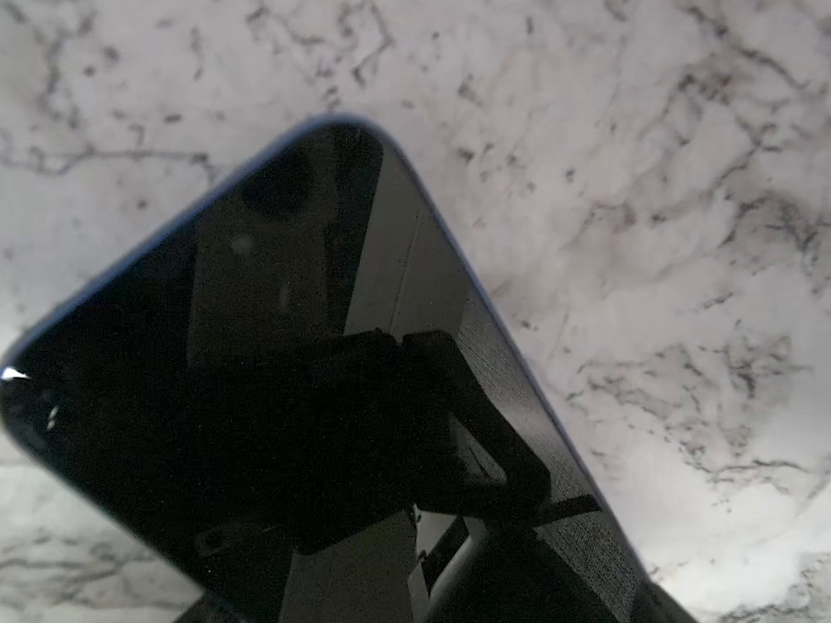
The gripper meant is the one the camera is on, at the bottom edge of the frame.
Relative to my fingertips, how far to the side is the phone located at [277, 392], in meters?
0.027 m left.
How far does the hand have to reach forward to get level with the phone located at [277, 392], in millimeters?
About 8 mm.
